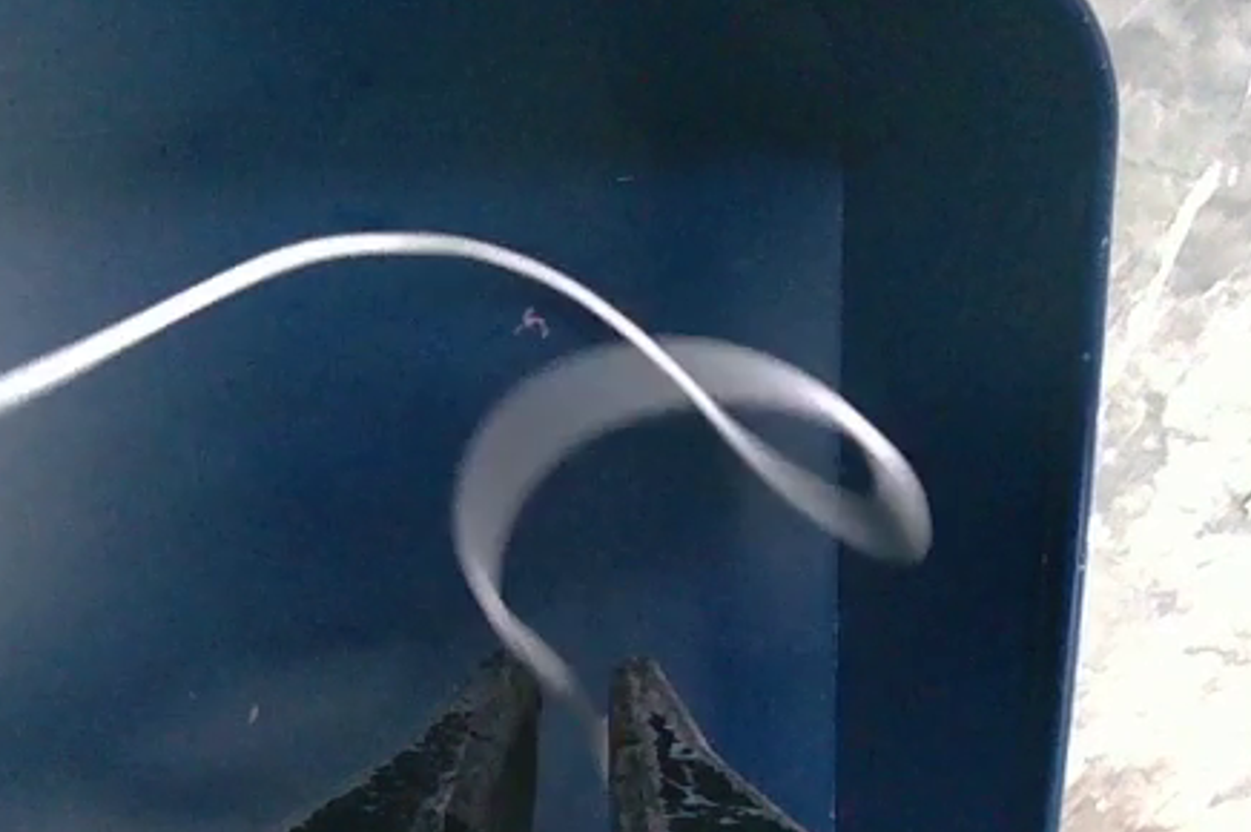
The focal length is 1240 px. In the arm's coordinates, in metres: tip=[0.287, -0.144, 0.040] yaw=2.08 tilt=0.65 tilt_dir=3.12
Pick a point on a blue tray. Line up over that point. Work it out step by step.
Blue tray: pixel (756, 104)
Going straight down, the gripper lands at: (498, 577)
Gap right in the picture ≈ 0.036 m
Gap up in the picture ≈ 0.065 m
Picture right, in the arm's axes = (cos(yaw), sin(yaw)) = (cos(2.08), sin(2.08)) = (-0.487, 0.873)
Picture up, in the arm's axes = (-sin(yaw), cos(yaw)) = (-0.873, -0.487)
Move = gap right × picture right + gap up × picture up = 0.036 × (-0.487, 0.873) + 0.065 × (-0.873, -0.487) = (-0.074, 0.000) m
New position = tip + move = (0.287, -0.144) + (-0.074, 0.000) = (0.213, -0.144) m
Length of the move = √((-0.074)² + 0.000²) = 0.074 m
Lined up before moving (within 0.02 m)? 0.074 ≥ 0.02, so no
